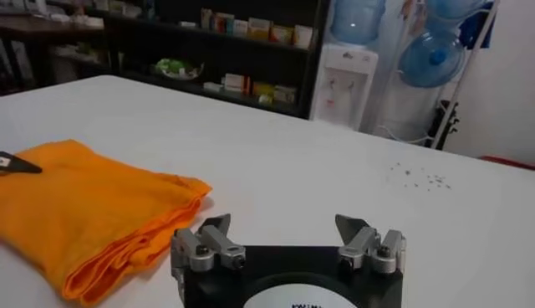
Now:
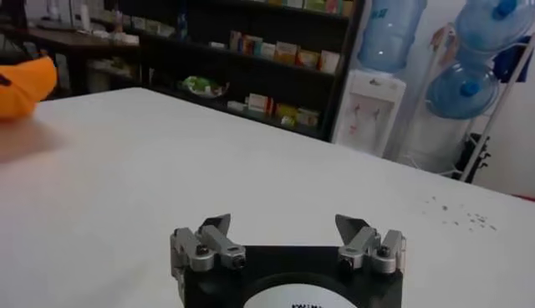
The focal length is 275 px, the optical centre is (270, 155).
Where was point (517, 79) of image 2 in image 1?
[481, 45]
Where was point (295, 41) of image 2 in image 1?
[268, 17]
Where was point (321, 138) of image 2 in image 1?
[300, 115]
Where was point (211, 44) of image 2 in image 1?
[181, 24]
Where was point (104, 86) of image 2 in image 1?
[71, 75]
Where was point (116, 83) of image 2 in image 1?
[84, 71]
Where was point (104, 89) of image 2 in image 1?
[72, 79]
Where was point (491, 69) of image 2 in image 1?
[458, 37]
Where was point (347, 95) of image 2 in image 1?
[322, 70]
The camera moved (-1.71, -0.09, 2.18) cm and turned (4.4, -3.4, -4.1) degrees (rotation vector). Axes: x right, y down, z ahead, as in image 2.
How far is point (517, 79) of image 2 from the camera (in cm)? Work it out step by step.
Match in image 1: (481, 45)
Lens distortion: small
With the camera's turn undone = (481, 45) rotated by (-4.4, 3.4, 4.1) degrees = (509, 80)
Shift in x = 509 - 517 = -8 px, too small to triangulate
Depth by eye: about 126.5 cm
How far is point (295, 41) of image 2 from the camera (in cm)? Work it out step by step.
Match in image 1: (268, 17)
Lens distortion: small
With the camera's turn undone = (268, 17) rotated by (-4.4, 3.4, 4.1) degrees = (293, 43)
Shift in x = 293 - 295 = -2 px, too small to triangulate
Depth by eye: about 187.5 cm
